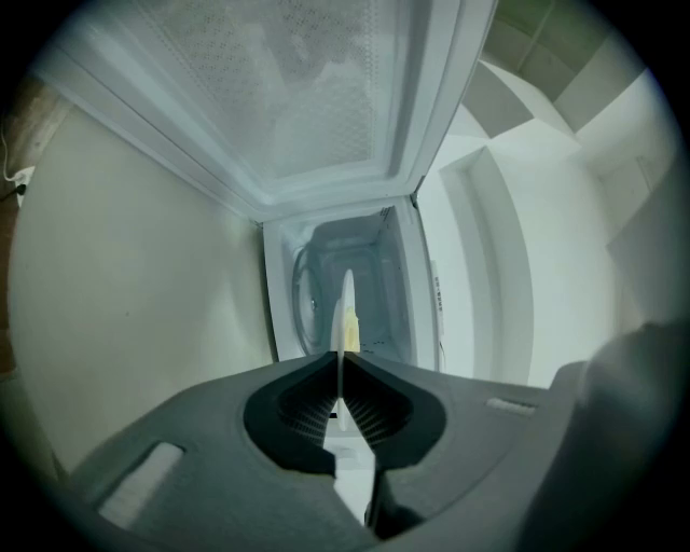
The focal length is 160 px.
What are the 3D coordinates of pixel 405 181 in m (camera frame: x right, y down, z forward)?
(0.076, -0.114, 0.177)

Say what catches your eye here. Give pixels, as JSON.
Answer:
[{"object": "plate", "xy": [345, 314]}]

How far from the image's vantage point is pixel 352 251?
48.6 centimetres

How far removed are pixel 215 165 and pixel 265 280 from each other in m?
0.19

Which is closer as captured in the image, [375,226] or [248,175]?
[248,175]

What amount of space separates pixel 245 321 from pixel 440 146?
0.31 meters

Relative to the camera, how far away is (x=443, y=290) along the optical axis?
53.3 cm

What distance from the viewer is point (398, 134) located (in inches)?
4.35

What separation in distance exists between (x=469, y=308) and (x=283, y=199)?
68.0 cm

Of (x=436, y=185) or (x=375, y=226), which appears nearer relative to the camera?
(x=375, y=226)

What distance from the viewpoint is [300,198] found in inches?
7.55

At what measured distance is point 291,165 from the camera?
0.15m

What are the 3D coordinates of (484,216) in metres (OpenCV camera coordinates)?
(0.583, -0.243, 0.528)

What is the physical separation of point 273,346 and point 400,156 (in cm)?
31.7

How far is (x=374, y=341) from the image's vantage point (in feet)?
1.47

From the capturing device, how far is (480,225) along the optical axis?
0.53 metres

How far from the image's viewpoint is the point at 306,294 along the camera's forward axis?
0.33 metres

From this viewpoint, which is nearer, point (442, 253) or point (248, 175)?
point (248, 175)
